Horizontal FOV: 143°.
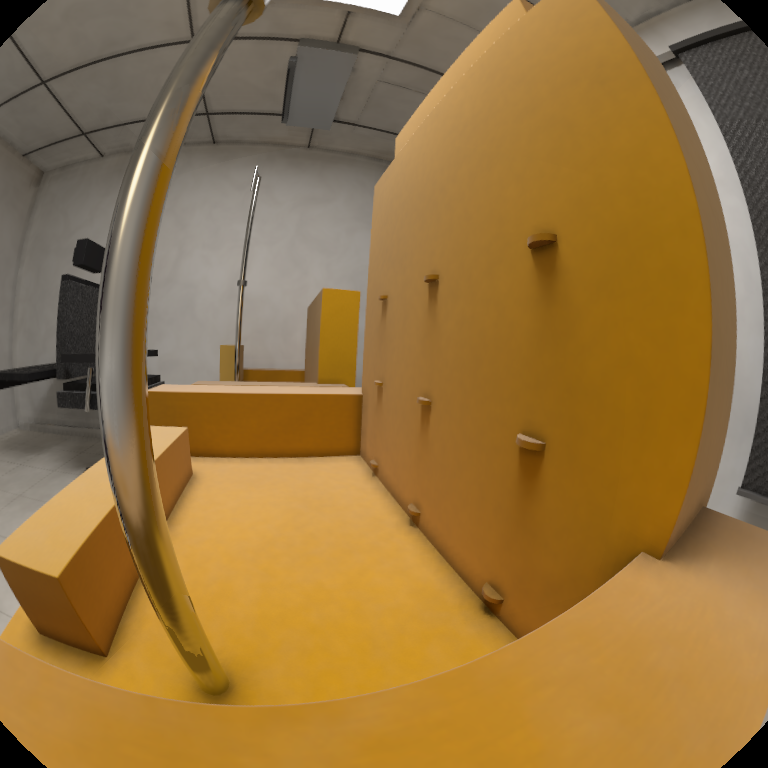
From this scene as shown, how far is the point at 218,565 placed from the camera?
1.243 ft

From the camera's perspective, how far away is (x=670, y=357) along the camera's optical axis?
0.16 meters

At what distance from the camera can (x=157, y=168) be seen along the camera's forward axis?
0.388ft

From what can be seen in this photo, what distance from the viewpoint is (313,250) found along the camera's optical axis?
8.636 feet

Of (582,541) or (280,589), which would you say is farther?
(280,589)

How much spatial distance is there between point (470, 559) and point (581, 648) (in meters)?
0.32

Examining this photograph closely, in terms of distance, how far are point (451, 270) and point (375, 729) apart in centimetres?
52.4

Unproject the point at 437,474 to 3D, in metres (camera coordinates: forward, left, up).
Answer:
(0.502, -0.091, -0.153)

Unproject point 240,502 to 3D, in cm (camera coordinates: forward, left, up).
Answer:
(59.1, 31.5, -26.0)

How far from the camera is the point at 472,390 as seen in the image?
41.6 cm

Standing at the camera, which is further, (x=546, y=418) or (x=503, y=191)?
(x=503, y=191)

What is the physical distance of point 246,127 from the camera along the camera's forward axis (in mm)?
1970

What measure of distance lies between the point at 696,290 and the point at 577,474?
194 mm

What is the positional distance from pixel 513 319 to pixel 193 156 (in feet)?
11.37

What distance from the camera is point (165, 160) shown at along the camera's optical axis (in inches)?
4.77

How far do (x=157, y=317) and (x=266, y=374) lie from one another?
48.02 inches

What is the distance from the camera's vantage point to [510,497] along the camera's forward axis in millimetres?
330

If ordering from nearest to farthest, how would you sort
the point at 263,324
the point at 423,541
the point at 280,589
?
the point at 280,589 → the point at 423,541 → the point at 263,324

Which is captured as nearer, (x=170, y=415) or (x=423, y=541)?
(x=423, y=541)

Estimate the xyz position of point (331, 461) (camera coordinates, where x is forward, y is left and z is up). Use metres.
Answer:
(0.899, 0.158, -0.234)

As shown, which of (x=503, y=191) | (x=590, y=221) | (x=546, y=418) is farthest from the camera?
(x=503, y=191)

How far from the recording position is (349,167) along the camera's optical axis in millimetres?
2607

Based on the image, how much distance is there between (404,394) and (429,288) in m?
0.23
